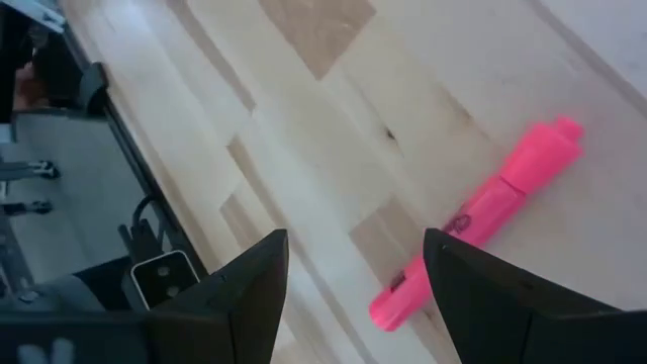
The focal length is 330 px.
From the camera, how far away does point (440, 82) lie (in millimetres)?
144

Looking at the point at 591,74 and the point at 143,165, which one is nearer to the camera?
the point at 591,74

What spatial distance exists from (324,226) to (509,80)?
120 mm

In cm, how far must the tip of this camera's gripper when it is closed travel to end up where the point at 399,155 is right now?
6.6

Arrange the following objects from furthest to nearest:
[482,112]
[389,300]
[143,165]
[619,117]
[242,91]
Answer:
[143,165], [242,91], [389,300], [482,112], [619,117]

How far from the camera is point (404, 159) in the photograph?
0.159m

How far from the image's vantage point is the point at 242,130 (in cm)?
22.1

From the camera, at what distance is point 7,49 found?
44.0cm

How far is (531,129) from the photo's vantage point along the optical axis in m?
0.127

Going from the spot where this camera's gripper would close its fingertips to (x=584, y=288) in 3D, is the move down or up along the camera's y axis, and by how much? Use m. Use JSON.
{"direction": "down", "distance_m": 0.022}

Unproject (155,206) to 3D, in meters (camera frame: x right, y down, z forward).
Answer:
(-0.152, 0.021, 0.290)

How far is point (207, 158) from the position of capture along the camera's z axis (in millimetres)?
248

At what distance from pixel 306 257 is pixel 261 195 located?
2.03 inches

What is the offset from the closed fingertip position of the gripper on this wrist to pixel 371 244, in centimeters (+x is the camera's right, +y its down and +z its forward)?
(1.5, 1.5, 6.9)

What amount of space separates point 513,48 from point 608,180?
0.060 meters

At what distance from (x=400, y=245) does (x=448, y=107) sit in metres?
0.071

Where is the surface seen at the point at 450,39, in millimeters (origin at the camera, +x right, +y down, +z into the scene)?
(53, -61, 139)

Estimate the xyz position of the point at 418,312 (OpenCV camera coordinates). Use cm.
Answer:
(4.8, 6.7, 16.9)

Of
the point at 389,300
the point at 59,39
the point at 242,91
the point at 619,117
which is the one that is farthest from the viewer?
the point at 59,39

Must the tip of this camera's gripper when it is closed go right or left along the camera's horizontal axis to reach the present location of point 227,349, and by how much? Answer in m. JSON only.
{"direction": "left", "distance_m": 0.028}

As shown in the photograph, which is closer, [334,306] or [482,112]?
[482,112]

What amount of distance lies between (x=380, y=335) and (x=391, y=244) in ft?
0.184

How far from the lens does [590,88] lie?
4.54 inches

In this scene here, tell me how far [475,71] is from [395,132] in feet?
0.142

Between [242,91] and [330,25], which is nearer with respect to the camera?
[330,25]

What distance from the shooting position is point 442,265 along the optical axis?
9.1 cm

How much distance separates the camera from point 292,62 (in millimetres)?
188
